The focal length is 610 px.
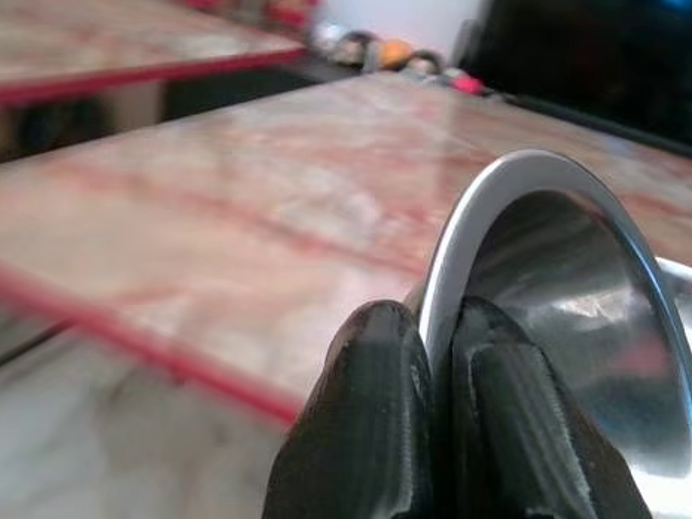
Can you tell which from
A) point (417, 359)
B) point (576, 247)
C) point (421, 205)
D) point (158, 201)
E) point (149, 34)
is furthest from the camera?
point (149, 34)

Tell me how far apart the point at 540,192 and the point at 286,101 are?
2.373 feet

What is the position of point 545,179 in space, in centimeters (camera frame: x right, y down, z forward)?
(4.2, -1.7, 12.6)

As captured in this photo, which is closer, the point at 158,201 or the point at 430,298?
the point at 430,298

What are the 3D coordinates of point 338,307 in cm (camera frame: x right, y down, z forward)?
(-0.4, 2.8, 35.4)

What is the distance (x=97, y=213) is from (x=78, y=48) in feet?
1.769

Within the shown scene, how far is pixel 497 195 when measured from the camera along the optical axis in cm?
11.0

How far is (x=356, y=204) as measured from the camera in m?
0.507

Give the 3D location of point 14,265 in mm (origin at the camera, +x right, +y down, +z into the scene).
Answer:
(-177, 3, 329)

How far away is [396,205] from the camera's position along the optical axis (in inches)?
20.66

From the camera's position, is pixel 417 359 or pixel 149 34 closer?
pixel 417 359

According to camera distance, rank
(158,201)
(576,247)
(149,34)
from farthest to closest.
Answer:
(149,34) → (158,201) → (576,247)

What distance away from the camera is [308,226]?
1.465 feet

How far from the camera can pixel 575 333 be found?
165mm

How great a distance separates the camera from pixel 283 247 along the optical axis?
1.333 feet

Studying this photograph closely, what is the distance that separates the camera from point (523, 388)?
6.7 centimetres

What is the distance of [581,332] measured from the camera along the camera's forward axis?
0.165 m

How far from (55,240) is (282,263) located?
13.2 cm

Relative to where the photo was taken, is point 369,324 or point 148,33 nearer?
point 369,324

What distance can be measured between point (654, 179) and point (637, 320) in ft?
2.662

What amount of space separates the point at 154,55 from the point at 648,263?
33.75 inches

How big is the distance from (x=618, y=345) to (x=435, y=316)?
0.104 m

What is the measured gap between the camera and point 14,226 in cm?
36.6
